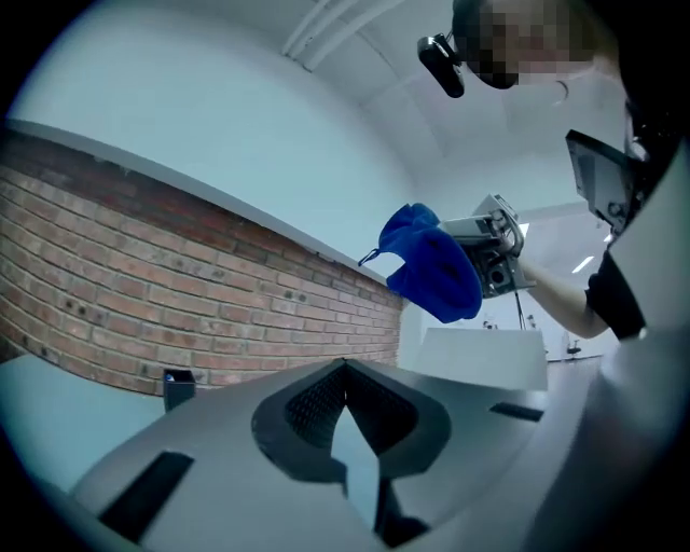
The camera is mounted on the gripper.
Operator: Give a pixel on the cloth, and its distance along the optical axis in inches.
Robot: (433, 271), 6 inches
